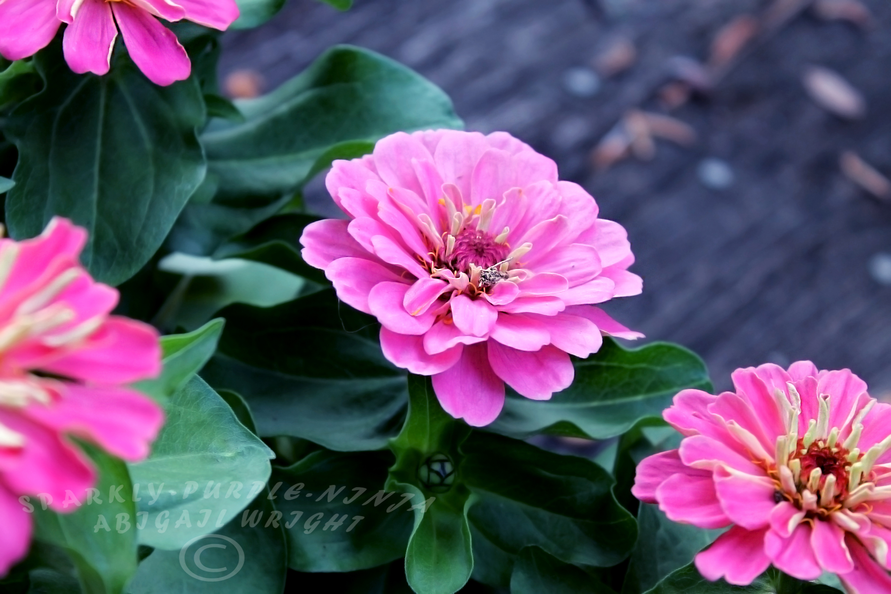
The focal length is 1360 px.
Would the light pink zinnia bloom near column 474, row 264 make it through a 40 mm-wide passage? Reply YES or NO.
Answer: NO
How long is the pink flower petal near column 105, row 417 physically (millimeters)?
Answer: Roughly 21 mm.
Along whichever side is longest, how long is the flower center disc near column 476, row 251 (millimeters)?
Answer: It comes to about 13 mm.
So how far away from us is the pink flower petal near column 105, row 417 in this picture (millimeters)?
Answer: That's 216 mm.
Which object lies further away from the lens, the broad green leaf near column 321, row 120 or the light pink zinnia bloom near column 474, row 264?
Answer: My answer is the broad green leaf.
